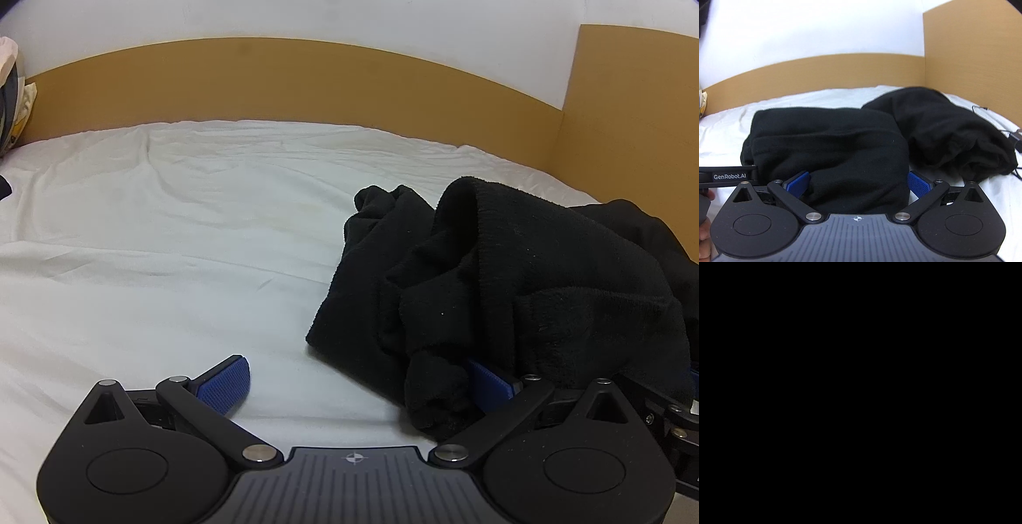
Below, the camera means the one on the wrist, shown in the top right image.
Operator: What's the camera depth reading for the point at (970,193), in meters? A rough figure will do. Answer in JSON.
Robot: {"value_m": 0.08}
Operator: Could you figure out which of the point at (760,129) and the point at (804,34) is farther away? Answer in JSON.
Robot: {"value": "point at (804,34)"}
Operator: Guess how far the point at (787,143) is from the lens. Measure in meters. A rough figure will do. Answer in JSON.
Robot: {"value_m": 0.12}
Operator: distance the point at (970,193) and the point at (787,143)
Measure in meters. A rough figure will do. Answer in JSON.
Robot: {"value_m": 0.15}
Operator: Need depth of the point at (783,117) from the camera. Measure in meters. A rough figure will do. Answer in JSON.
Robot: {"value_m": 0.13}
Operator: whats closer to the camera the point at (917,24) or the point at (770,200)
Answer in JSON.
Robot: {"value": "point at (770,200)"}
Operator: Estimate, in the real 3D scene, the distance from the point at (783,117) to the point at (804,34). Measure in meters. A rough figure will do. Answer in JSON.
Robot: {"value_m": 0.77}
